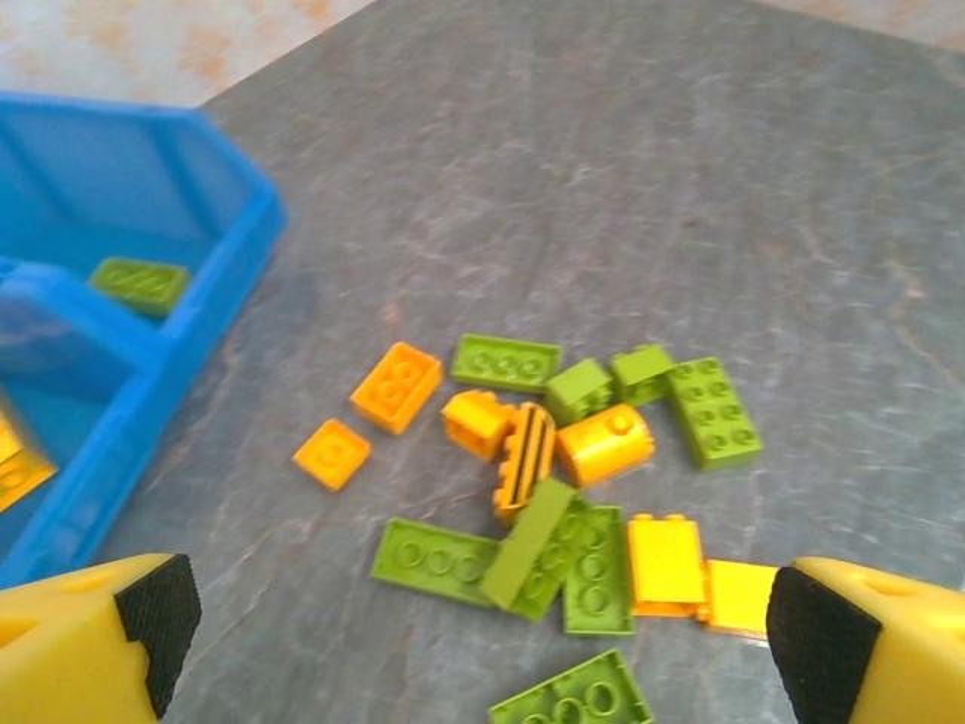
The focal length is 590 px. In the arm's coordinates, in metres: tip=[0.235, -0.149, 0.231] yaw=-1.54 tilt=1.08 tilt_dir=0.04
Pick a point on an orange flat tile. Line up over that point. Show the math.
Orange flat tile: at (333, 454)
Where the gripper would land: (501, 718)
Error right in the picture ≈ -0.095 m
Error up in the picture ≈ 0.133 m
Picture right, in the arm's axes = (cos(yaw), sin(yaw)) = (cos(-1.54), sin(-1.54)) = (0.031, -1.000)
Picture up, in the arm's axes = (-sin(yaw), cos(yaw)) = (1.000, 0.031)
Move = error right * picture right + error up * picture up = -0.095 * (0.031, -1.000) + 0.133 * (1.000, 0.031) = (0.130, 0.099) m
Goal = tip + move = (0.235, -0.149) + (0.130, 0.099) = (0.365, -0.050) m
Distance to move = sqrt(0.130^2 + 0.099^2) = 0.163 m
Lined up to begin with (within 0.02 m)? 0.163 >= 0.02, so no
